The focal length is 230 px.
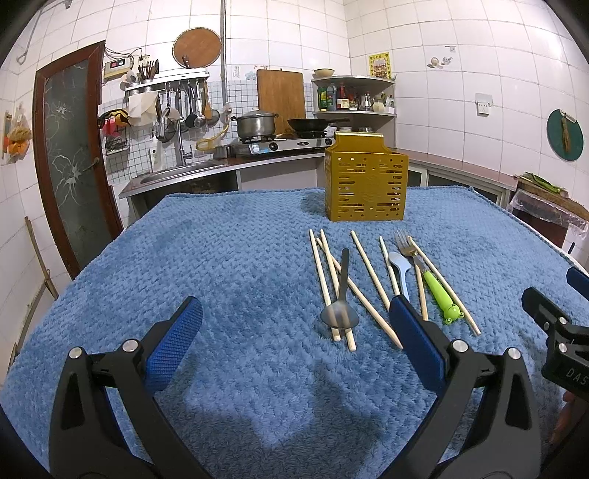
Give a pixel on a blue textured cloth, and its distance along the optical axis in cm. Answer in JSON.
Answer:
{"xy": [221, 258], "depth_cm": 31.8}

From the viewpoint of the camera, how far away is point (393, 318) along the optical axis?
0.101m

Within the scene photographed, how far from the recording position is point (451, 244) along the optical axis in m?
0.322

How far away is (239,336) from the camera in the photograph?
196 mm

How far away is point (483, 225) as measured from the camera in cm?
38.5

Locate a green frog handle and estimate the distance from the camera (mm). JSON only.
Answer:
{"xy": [440, 291], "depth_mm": 215}

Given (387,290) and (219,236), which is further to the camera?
(219,236)

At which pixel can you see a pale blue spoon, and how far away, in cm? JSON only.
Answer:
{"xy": [401, 269], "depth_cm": 26.3}

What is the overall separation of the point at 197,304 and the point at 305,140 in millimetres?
1395

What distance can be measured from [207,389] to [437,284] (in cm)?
26.1

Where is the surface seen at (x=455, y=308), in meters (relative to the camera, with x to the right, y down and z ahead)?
(0.167, 0.076, 0.183)

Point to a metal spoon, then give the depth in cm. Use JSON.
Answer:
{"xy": [339, 315], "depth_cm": 19.6}

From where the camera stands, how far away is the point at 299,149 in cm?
136.3

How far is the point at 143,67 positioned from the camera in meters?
0.931

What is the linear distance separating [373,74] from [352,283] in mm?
2252

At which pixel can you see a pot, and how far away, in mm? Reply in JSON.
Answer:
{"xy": [257, 123], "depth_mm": 1251}

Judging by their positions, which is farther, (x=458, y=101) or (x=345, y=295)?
(x=458, y=101)

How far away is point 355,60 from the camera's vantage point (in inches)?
69.68

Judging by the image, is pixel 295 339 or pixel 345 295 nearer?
pixel 295 339

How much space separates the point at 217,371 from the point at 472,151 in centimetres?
191.0

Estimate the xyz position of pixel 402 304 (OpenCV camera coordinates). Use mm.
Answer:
(51, 33, 96)

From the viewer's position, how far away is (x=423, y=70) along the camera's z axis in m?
1.278

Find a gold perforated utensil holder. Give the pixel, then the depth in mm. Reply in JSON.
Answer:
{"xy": [365, 182], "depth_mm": 386}
